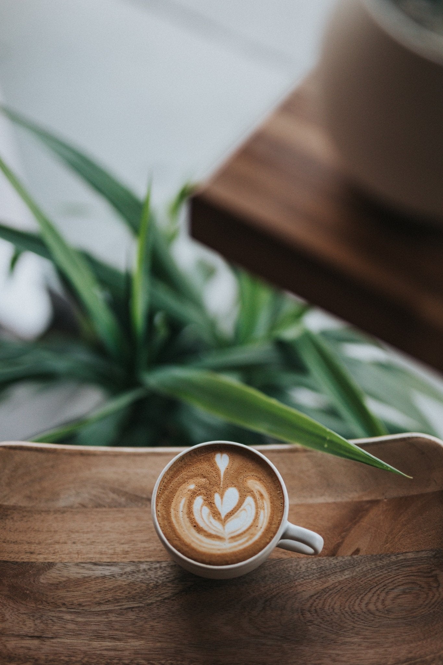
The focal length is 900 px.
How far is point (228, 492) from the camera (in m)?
0.616
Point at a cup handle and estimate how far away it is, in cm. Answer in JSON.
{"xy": [300, 540], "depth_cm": 59.5}
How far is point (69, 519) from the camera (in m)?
0.653
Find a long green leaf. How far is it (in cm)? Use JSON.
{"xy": [253, 411], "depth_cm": 69.3}
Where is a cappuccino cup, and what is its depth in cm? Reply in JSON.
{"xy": [224, 511], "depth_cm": 60.6}
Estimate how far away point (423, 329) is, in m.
0.808
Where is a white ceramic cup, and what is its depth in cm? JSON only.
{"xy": [280, 538], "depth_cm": 59.5}
